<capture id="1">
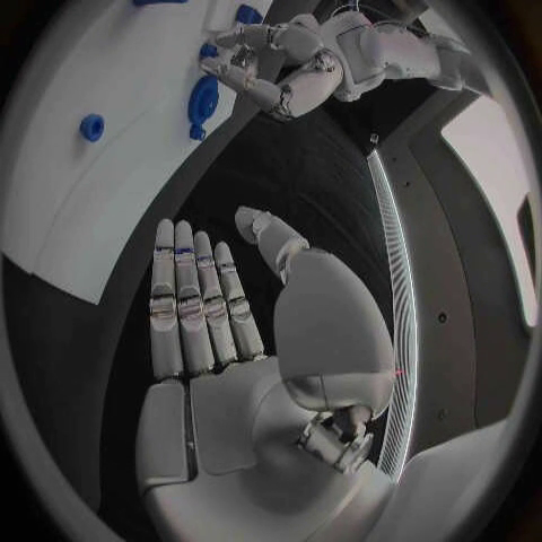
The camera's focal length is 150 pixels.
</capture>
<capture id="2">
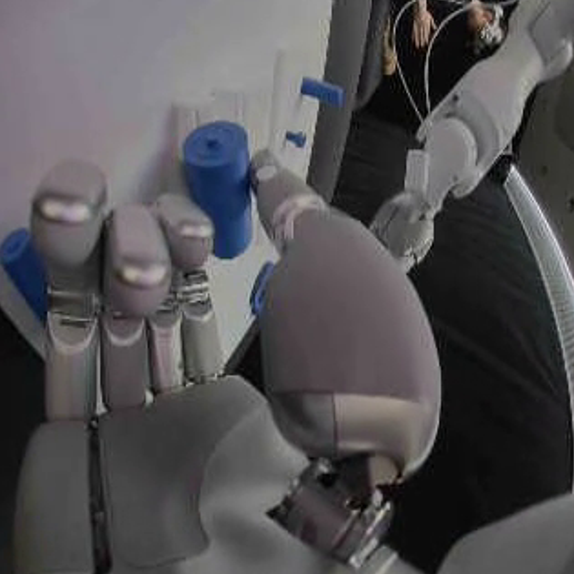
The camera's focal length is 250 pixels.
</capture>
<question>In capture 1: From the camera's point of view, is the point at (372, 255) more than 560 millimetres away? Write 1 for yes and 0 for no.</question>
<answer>1</answer>
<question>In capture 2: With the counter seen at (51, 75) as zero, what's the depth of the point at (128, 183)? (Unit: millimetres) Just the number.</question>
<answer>55</answer>
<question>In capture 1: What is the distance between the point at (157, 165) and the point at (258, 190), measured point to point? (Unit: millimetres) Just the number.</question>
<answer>715</answer>
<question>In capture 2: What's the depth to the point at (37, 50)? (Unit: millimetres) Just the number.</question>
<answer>35</answer>
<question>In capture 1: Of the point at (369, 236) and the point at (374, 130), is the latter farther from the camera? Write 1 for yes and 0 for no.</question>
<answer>1</answer>
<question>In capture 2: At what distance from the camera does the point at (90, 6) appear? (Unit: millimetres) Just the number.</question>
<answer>44</answer>
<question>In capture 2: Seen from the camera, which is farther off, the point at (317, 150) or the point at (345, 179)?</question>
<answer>point at (345, 179)</answer>
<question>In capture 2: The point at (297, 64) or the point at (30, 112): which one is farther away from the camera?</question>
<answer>point at (297, 64)</answer>
